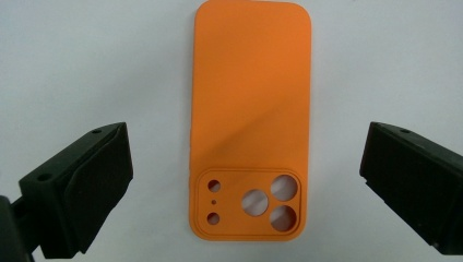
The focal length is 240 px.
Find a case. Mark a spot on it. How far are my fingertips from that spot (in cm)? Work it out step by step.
Where the fingertips would meet: pixel (252, 135), depth ≈ 11.2 cm
Case: pixel (248, 98), depth ≈ 15.1 cm
Ahead = object depth − fingertip depth = 15.1 − 11.2 = 3.9 cm
Right of the fingertips ≈ 0.1 cm
Down from the fingertips ≈ -2.3 cm
Total distance = √(ahead² + right² + down²) = √(3.9² + 0.1² + (-2.3)²) = 4.5 cm
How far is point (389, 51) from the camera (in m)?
0.166
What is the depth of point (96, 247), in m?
0.158
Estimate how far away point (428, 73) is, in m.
0.167
